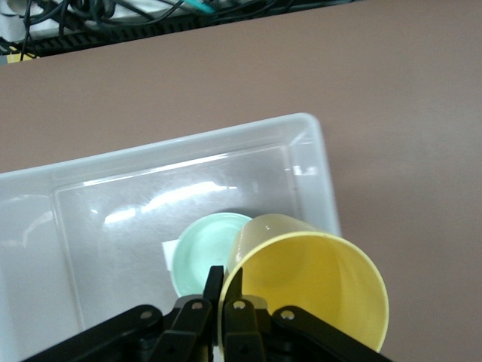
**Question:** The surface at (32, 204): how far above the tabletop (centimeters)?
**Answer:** Its height is 2.8 cm.

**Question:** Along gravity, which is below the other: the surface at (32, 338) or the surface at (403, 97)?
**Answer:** The surface at (403, 97) is lower.

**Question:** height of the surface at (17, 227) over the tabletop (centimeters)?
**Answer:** Its height is 4.7 cm.

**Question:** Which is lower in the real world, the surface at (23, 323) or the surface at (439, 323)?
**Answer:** It's the surface at (439, 323).

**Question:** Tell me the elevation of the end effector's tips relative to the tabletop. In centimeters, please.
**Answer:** The tips are 19.5 cm up.

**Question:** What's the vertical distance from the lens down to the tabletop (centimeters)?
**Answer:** It's 35.9 cm up.

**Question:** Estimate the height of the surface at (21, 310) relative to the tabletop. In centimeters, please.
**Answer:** Its height is 6.5 cm.

